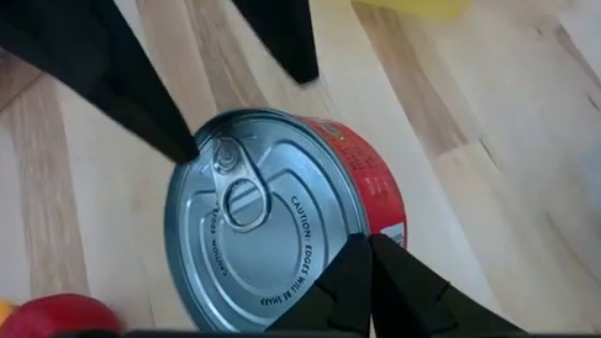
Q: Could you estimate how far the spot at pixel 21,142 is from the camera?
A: The distance between the camera and the spot at pixel 21,142 comes out to 36.2 centimeters.
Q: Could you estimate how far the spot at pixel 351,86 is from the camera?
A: The distance between the camera and the spot at pixel 351,86 comes out to 30.6 centimeters.
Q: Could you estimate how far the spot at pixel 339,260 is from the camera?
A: The distance between the camera and the spot at pixel 339,260 comes out to 8.6 centimeters.
